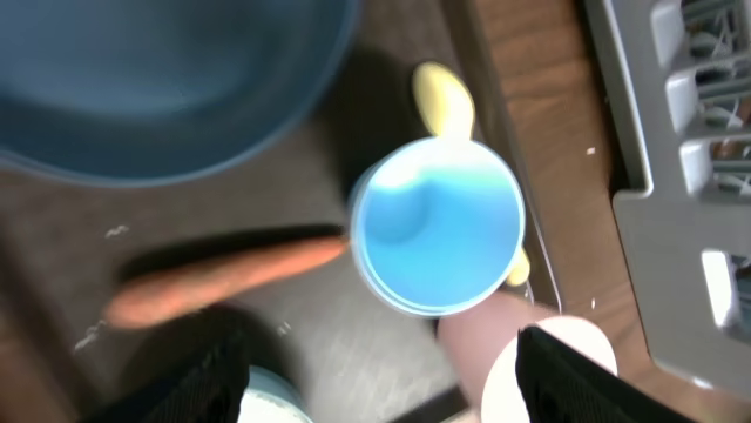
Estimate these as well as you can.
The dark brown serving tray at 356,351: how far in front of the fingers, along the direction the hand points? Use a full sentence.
The fingertips would draw even with the dark brown serving tray at 356,351 after a forward move of 11.5 cm.
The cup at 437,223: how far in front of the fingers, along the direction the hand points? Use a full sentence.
The fingertips would draw even with the cup at 437,223 after a forward move of 12.1 cm.
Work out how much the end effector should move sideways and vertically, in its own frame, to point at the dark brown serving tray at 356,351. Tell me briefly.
It's 1.4 cm to the left and 12.2 cm down.
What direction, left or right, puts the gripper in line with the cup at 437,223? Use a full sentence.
Relative to the end effector, the cup at 437,223 falls on the right.
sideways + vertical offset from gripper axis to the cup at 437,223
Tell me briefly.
It's 3.4 cm to the right and 2.9 cm down.
